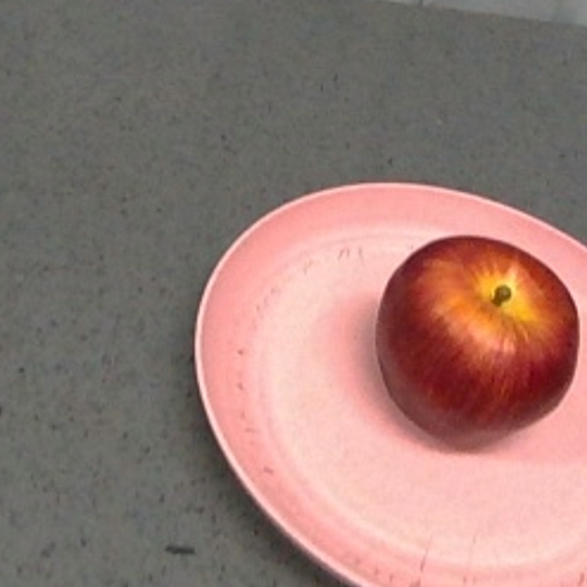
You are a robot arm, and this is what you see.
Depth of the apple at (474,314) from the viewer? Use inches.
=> 14.4 in.
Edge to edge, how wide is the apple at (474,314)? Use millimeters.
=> 78 mm.
